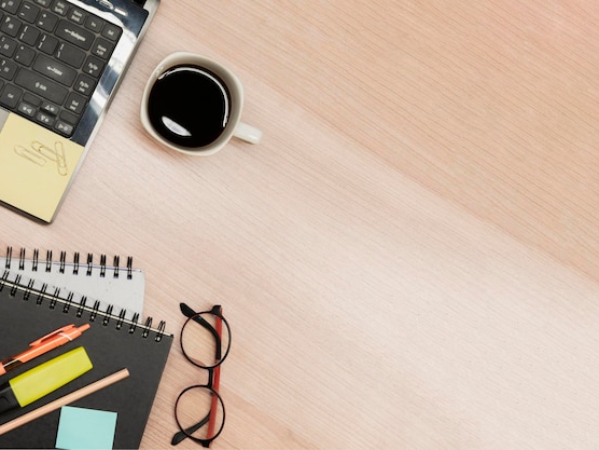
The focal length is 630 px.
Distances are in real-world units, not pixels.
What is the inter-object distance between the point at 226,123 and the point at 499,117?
1.08 ft

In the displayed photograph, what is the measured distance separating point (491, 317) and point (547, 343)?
0.08 m

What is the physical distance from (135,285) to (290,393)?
222 mm

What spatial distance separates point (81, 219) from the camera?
71 cm

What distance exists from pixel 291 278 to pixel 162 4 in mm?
347

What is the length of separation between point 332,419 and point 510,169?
0.37 m

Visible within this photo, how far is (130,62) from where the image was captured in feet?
2.32

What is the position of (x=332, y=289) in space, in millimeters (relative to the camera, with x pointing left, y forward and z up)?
(-39, 750, -77)

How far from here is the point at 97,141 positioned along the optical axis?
712mm

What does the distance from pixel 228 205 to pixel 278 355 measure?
0.19 m

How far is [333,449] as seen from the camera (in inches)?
29.8

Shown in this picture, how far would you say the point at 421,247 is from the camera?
751 mm

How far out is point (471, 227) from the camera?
75 centimetres

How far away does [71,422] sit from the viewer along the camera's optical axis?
2.31ft

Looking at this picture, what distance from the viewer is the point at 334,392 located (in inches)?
29.7

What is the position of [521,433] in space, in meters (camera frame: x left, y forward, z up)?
(-0.28, 0.78, -0.26)

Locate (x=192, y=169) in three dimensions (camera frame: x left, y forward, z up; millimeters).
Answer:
(124, 730, 64)

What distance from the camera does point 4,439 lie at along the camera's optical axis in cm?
69
